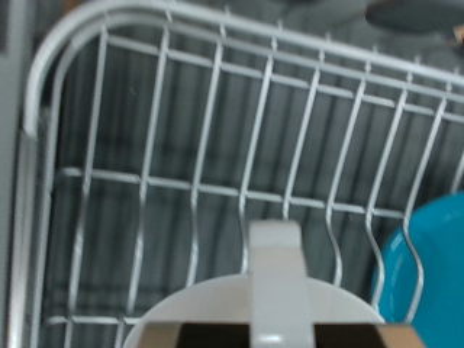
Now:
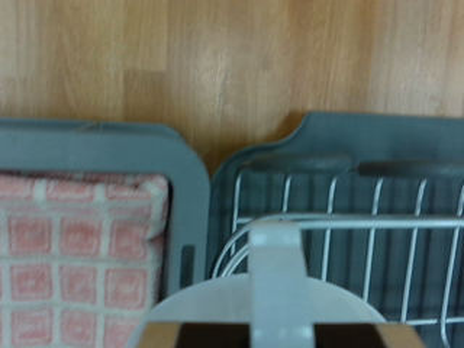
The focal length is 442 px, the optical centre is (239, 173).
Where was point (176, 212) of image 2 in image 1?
out of view
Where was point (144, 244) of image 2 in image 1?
out of view
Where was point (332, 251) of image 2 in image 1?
[224, 116]
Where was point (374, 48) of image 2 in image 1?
out of view
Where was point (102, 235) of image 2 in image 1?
out of view
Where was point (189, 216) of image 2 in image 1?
out of view
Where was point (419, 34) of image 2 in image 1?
out of view
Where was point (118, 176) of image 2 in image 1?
out of view
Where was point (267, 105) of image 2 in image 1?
out of view
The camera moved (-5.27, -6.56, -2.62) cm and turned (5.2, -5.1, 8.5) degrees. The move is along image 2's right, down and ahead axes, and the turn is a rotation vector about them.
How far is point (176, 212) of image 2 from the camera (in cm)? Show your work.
Same point in image 1: out of view, so can't triangulate
Estimated depth ≈ 19.2 cm
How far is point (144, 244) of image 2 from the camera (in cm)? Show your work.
Same point in image 1: out of view, so can't triangulate
Estimated depth ≈ 20.3 cm
